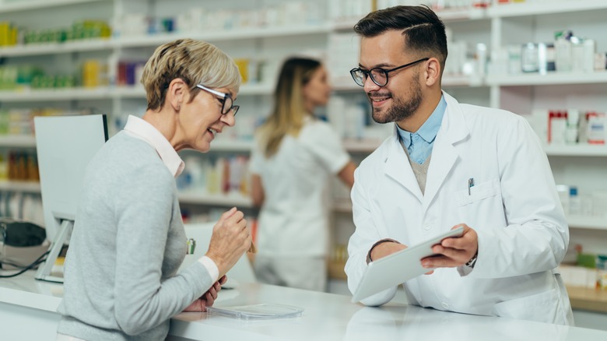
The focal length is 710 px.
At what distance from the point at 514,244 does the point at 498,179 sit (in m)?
0.26

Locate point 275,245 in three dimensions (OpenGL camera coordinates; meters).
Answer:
(-0.17, -0.45, -4.30)

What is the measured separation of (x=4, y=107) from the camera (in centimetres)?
709

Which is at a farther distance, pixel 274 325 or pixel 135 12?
pixel 135 12

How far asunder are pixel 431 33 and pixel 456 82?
1.84 meters

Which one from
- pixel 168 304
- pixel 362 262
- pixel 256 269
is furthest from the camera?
pixel 256 269

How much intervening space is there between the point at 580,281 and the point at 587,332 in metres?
2.06

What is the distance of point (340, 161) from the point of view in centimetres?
418

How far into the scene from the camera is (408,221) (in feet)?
7.22

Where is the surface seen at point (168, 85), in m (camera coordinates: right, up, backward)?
(-0.36, 0.23, -1.90)

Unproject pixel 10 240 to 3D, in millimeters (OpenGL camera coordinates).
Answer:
(-1136, -273, -2768)

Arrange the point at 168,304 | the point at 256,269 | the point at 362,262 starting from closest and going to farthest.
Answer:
the point at 168,304, the point at 362,262, the point at 256,269

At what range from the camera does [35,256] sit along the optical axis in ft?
9.32

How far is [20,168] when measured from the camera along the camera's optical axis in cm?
639

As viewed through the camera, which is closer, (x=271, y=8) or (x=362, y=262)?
(x=362, y=262)

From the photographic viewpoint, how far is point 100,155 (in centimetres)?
182

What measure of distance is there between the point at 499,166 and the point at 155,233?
104cm

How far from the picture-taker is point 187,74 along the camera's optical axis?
1.90 m

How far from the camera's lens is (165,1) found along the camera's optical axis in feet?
19.4

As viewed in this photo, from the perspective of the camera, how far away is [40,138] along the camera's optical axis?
254cm

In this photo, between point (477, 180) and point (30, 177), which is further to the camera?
point (30, 177)

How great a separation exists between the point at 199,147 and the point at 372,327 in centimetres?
68

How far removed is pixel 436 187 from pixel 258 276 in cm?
249
